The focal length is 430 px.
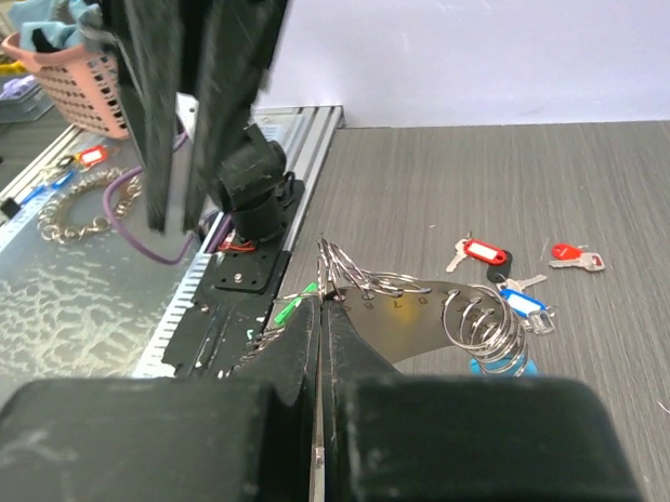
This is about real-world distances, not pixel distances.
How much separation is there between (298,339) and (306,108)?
2.359 ft

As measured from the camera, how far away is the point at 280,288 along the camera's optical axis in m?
0.502

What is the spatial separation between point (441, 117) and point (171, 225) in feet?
1.540

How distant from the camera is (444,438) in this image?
32 mm

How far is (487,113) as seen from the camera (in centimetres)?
70.0

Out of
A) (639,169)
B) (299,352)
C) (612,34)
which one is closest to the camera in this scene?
(299,352)

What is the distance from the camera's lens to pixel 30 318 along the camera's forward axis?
0.528 m

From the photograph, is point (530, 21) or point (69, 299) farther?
point (530, 21)

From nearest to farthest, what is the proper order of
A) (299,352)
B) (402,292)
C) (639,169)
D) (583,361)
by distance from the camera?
1. (299,352)
2. (402,292)
3. (583,361)
4. (639,169)

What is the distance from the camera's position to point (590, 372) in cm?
37.9

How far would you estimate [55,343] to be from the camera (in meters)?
0.496

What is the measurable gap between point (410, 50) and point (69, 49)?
53.2cm

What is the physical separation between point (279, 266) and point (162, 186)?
0.385 m

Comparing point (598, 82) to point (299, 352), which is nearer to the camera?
point (299, 352)

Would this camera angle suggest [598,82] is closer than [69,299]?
No

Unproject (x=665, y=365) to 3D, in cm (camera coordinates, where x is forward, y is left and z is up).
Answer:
(37.3, -29.0, -10.0)

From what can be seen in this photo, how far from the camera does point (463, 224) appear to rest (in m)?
0.523

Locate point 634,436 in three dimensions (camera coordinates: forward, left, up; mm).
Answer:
(340, -241, -149)

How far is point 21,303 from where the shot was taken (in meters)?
0.549

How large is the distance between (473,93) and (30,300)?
0.711m

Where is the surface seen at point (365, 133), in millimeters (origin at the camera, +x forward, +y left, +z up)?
(693, -49, 190)

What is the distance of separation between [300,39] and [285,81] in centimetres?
8.2

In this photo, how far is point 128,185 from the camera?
681 mm
